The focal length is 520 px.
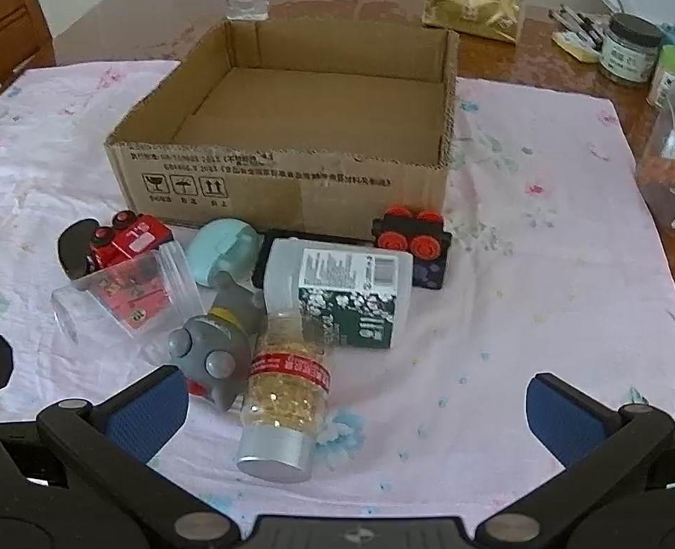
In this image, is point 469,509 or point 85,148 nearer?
point 469,509

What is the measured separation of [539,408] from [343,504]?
7.01 inches

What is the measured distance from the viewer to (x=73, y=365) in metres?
0.32

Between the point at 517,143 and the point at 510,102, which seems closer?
the point at 517,143

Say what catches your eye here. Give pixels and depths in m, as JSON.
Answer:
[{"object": "gold tissue pack", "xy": [472, 8], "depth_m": 0.604}, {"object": "empty cardboard box", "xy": [284, 184], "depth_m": 0.355}, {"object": "dark label", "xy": [341, 294], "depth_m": 0.289}, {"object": "capsule bottle", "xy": [284, 396], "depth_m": 0.264}]

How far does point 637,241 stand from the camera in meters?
0.39

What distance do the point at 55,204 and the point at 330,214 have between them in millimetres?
257

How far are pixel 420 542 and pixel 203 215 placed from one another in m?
0.36

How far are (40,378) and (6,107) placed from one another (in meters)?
0.43

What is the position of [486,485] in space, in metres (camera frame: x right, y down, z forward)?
(0.082, 0.119, 0.269)

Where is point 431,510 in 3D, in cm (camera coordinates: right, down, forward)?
(5.0, 12.8, 26.2)

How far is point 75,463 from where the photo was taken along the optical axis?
0.230 ft

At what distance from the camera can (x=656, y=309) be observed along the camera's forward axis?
341 millimetres

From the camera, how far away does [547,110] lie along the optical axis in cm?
51.1

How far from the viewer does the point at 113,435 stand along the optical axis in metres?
0.10

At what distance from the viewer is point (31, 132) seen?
504 mm

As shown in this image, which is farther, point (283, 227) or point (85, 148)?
point (85, 148)

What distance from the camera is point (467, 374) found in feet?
1.04
